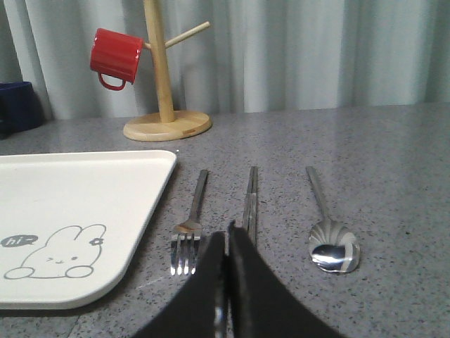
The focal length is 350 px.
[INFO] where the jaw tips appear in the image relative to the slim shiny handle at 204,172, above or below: Below
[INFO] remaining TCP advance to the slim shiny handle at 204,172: 29cm
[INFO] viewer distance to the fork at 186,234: 28cm
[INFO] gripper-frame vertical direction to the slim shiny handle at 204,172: Down
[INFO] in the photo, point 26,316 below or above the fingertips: Below
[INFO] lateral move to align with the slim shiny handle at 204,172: Left 3cm
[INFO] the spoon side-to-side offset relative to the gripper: Right 8cm
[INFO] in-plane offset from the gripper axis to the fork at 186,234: Left 3cm, then down 8cm
